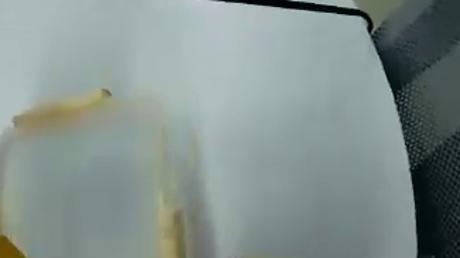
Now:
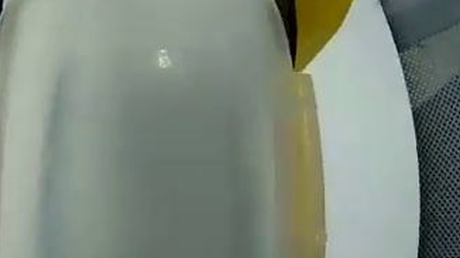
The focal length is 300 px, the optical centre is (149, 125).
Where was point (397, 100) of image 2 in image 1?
[388, 161]
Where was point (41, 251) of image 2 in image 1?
out of view
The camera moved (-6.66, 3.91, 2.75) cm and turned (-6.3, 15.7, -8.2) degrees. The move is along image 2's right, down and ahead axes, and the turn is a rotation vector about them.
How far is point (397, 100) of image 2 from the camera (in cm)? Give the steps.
Match in image 1: (388, 161)
Lens distortion: too large to triangulate
Depth by eye ≈ 15.0 cm
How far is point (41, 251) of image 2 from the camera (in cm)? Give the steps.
Match in image 1: out of view, so can't triangulate
Depth by eye ≈ 13.9 cm
